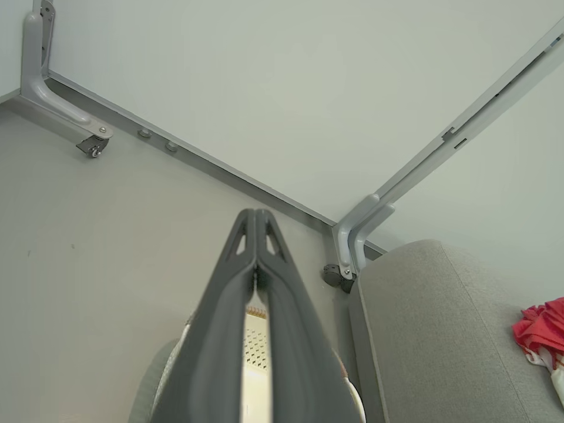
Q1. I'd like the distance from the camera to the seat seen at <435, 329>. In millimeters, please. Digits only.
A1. 555

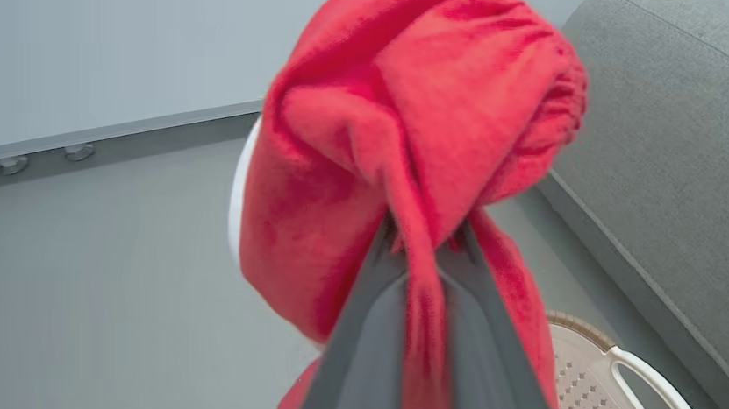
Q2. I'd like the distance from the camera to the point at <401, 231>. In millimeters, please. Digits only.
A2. 78

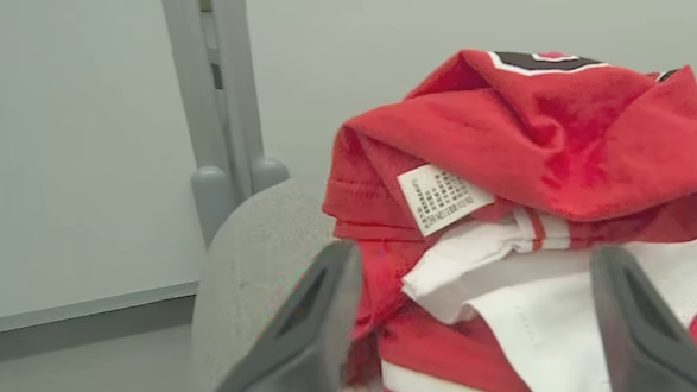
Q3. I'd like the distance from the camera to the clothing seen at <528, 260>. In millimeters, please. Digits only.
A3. 204

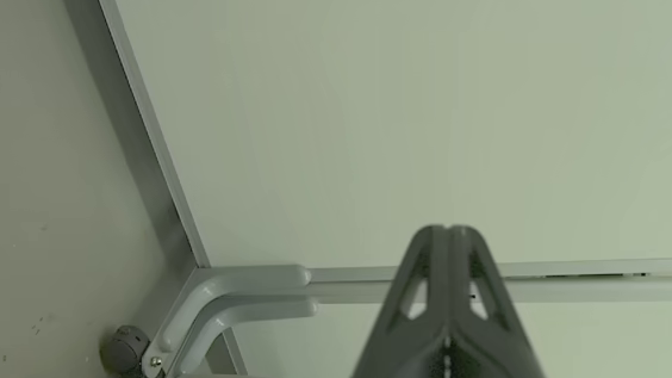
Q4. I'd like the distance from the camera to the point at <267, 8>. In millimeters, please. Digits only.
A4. 728

